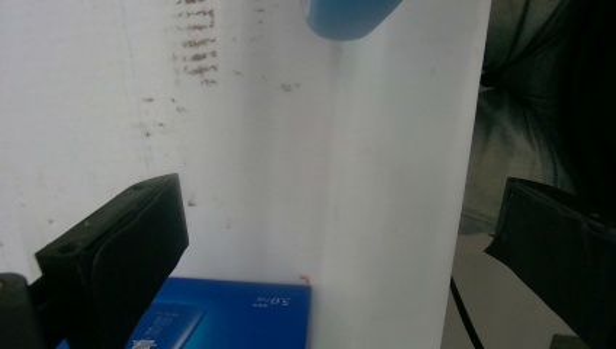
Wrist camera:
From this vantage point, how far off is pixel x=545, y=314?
106.9 cm
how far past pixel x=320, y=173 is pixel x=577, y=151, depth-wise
5.7 cm
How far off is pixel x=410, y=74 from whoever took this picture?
26.5 cm
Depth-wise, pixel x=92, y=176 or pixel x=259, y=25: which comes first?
Pixel x=259, y=25
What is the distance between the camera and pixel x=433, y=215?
29.6 cm
